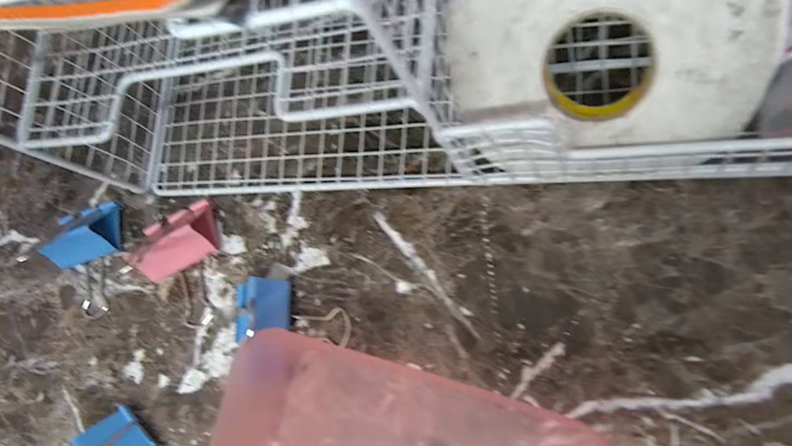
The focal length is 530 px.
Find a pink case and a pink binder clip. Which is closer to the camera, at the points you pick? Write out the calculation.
Pink case: pixel (350, 440), depth ≈ 27.5 cm
Pink binder clip: pixel (182, 242), depth ≈ 31.3 cm
Compare the depths: 27.5 < 31.3
Answer: pink case
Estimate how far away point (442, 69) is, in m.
0.224
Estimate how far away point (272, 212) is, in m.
0.319
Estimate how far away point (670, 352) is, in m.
0.233
